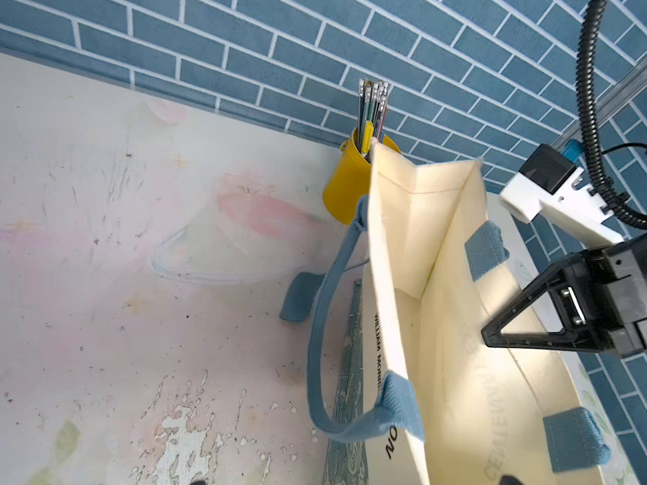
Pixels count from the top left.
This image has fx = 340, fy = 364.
Question: For this frame, decide whether the end effector is aligned with the light blue strap handle at <395, 410> to within 2 centimeters. Reply YES or NO.
Answer: NO

Question: Measure the sideways offset of the canvas bag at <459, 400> from the jaws.
Answer: right by 9.8 centimeters

Question: Find the depth of the canvas bag.
Answer: 31.0 centimeters

